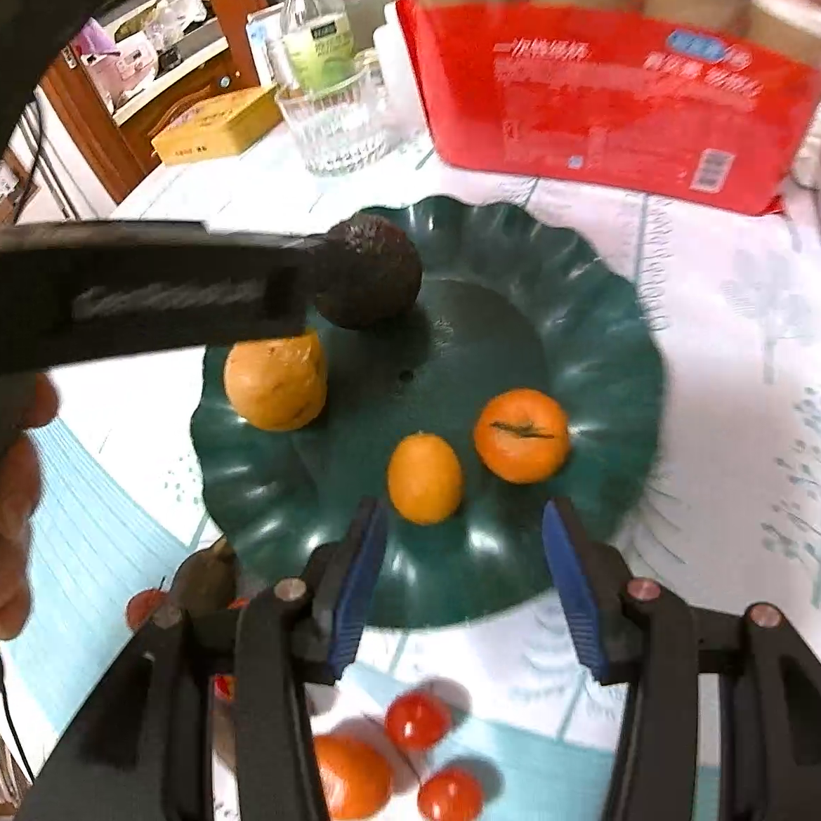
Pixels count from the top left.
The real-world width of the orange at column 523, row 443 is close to 3.9 cm.
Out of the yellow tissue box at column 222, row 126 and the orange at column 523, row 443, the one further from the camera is the yellow tissue box.
